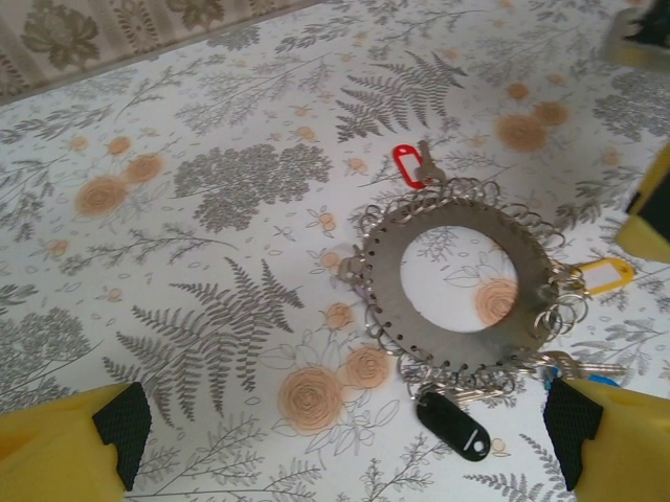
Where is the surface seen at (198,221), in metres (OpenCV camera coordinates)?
(-0.111, -0.024, 0.322)

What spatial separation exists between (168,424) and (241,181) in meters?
0.19

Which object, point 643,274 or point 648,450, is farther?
point 643,274

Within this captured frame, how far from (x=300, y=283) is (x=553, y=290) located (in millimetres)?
181

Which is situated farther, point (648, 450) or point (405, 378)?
point (405, 378)

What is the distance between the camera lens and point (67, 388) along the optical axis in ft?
0.85

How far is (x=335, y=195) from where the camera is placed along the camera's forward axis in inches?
13.14

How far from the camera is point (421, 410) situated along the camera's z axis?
250 mm

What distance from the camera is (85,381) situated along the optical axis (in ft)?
0.86

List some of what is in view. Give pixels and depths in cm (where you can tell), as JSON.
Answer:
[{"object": "keys", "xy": [476, 395], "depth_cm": 25.7}, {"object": "keyring", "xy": [387, 282]}]

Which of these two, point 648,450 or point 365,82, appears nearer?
point 648,450

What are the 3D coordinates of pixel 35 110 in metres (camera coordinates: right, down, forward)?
(-0.289, -0.135, 0.385)

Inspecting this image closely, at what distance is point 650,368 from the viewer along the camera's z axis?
26.5 centimetres

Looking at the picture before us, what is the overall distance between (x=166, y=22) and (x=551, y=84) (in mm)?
409

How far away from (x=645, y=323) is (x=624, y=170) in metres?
0.14

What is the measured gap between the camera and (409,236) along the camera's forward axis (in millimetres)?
313

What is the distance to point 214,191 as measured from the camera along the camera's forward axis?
0.34 m

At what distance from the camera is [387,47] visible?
42.7 cm
